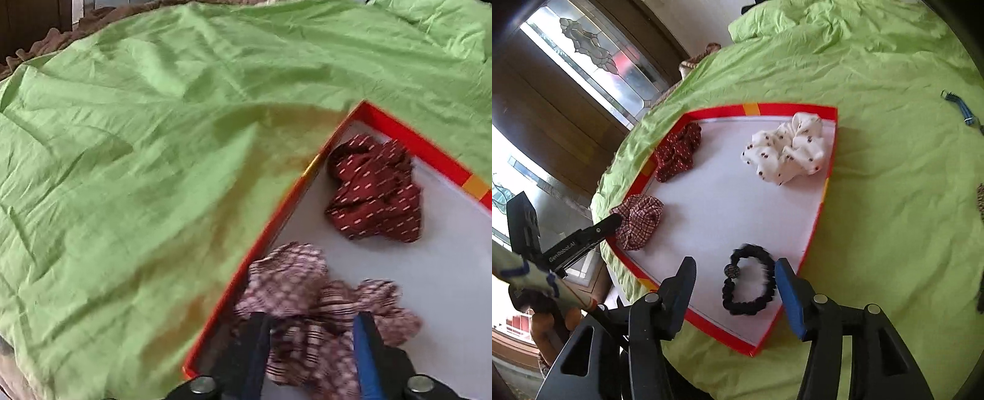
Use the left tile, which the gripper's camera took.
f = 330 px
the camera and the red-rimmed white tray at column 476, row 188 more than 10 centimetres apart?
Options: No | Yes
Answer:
Yes
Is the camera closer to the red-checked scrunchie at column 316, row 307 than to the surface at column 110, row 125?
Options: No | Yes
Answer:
Yes
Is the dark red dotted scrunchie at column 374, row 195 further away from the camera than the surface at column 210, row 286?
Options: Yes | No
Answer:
Yes
